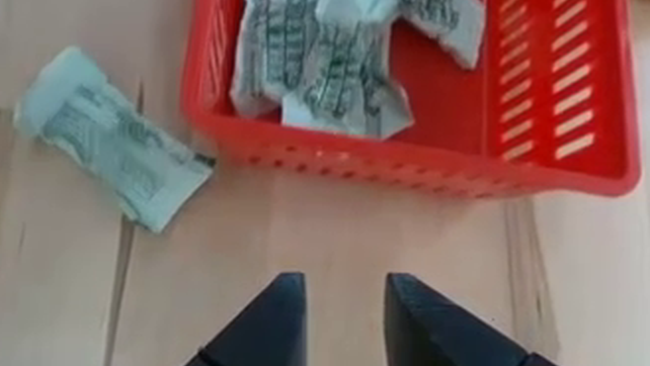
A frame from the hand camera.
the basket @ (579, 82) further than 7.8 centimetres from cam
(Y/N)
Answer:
Y
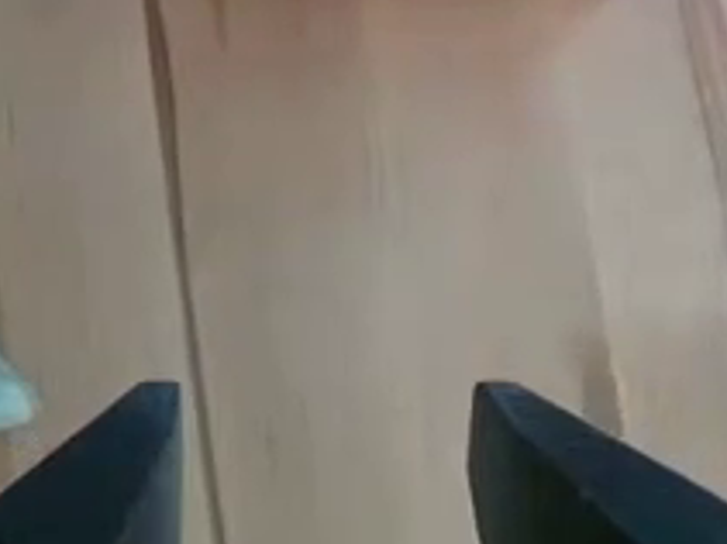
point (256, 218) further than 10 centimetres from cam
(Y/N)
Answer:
Y
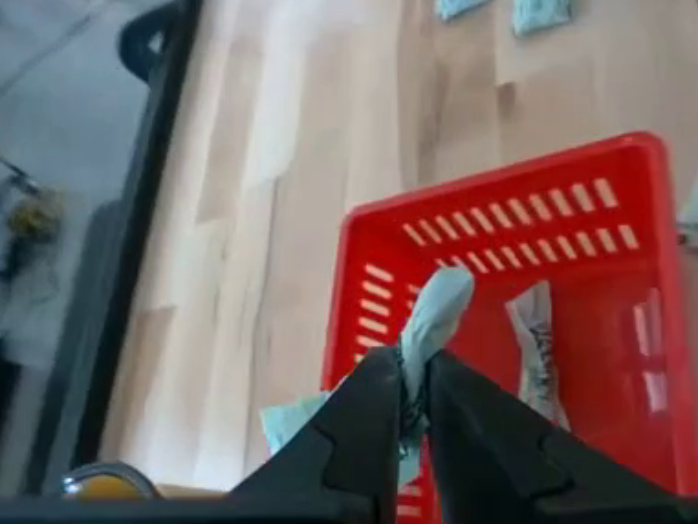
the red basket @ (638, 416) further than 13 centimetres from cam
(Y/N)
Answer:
Y
